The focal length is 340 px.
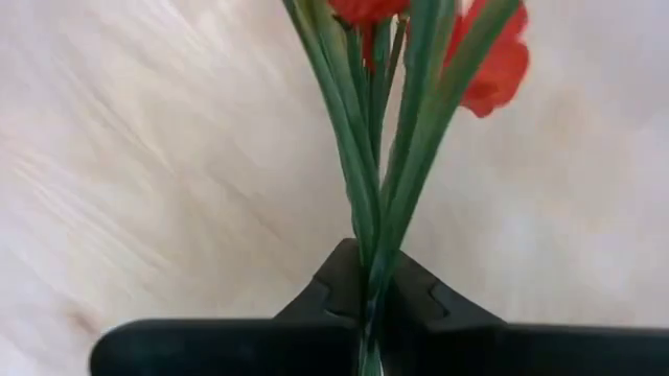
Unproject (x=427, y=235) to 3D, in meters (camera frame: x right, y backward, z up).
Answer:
(0.040, -0.149, -0.020)

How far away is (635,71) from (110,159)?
0.23 meters

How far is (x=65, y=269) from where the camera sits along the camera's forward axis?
14.8 centimetres

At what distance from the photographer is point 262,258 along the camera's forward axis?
0.488 ft

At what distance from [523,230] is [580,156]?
4.2 cm

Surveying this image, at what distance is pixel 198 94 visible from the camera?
14.4 centimetres

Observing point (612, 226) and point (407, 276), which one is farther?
point (612, 226)

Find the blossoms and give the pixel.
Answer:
(491, 63)

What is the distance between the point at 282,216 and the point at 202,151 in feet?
0.15

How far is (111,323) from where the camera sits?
0.15 m

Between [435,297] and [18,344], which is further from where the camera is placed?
[18,344]

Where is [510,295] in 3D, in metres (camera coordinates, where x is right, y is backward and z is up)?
(0.079, -0.151, -0.047)

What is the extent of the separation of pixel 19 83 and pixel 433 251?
7.43 inches

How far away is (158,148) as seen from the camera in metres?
0.14

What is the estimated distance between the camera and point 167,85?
0.467ft

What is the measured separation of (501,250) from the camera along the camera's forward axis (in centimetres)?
15.0

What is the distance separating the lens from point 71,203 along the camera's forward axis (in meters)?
0.14
